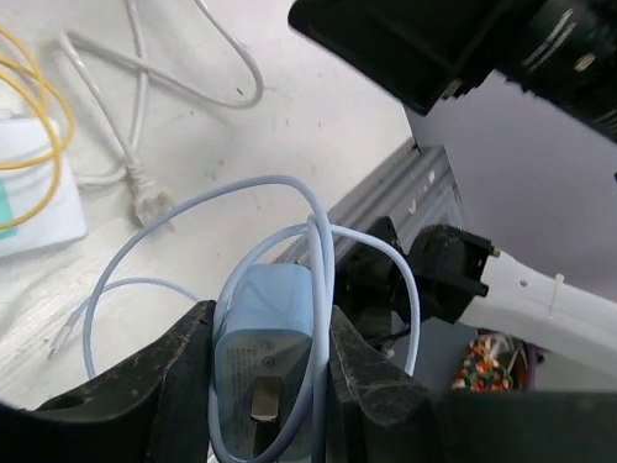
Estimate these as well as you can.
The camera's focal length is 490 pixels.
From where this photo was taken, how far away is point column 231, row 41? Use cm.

44.9 cm

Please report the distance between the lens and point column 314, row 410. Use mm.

113 mm

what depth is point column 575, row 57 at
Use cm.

24.0 cm

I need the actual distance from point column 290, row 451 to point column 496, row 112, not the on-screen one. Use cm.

64.1 cm

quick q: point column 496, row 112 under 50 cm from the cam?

no

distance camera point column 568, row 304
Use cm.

43.6 cm

